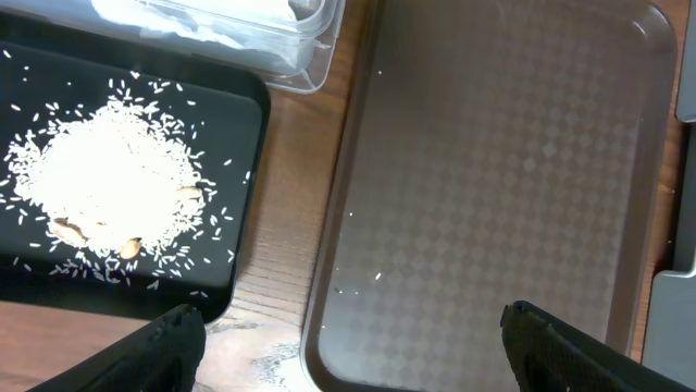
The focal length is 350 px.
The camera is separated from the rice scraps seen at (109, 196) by 0.273 m.
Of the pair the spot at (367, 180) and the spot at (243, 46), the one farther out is the spot at (367, 180).
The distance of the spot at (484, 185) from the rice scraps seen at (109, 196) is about 0.314 m.
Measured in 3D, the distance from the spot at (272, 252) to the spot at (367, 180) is 0.100 m.
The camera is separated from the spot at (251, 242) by 0.290 m.
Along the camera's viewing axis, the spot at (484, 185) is 0.320 m out.
